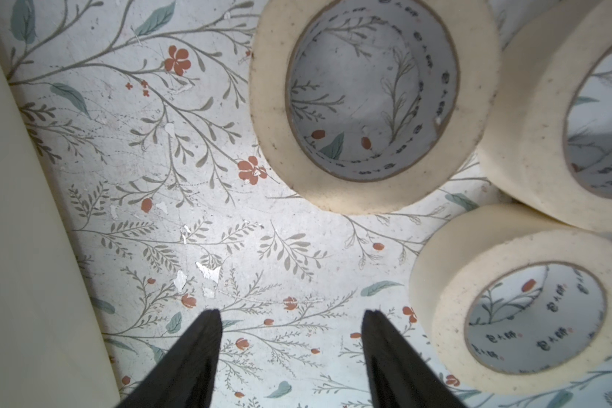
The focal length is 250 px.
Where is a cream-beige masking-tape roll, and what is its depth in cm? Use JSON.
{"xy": [372, 83], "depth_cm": 15.1}
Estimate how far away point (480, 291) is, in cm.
14.9
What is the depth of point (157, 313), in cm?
20.5
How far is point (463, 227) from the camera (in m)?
0.164
